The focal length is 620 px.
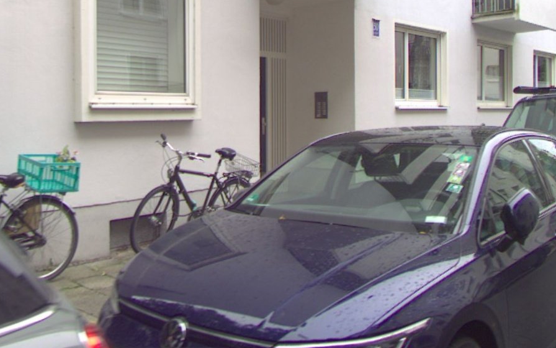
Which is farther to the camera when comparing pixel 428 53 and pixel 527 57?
pixel 527 57

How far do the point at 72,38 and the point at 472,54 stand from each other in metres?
9.23

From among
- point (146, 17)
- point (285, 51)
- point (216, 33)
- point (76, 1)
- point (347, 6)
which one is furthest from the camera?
point (285, 51)

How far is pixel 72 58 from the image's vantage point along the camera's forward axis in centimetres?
554

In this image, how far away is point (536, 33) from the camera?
610 inches

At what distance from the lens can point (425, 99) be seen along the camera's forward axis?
37.7 ft

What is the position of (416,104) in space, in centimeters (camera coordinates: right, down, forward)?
(227, -114, 1083)

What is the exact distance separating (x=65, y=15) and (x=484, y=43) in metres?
10.3

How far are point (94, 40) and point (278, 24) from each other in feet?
14.6

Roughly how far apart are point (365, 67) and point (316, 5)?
3.99ft

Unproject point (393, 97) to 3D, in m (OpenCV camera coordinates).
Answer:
(1.83, -1.21, 10.33)

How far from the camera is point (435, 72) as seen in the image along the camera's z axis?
1209 cm

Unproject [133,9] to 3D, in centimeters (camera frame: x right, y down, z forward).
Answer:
(-156, -171, 642)

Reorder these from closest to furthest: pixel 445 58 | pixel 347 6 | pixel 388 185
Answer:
pixel 388 185, pixel 347 6, pixel 445 58

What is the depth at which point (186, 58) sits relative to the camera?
6564mm

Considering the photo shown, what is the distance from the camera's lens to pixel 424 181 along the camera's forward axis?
215 inches

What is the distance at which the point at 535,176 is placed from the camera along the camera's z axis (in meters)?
3.96

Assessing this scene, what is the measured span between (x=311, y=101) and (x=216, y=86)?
3.15 metres

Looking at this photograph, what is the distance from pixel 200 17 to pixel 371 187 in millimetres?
2969

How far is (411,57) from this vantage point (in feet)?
36.1

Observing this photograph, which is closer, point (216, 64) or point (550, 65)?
point (216, 64)

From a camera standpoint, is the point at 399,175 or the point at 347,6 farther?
the point at 347,6

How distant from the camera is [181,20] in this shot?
22.1ft
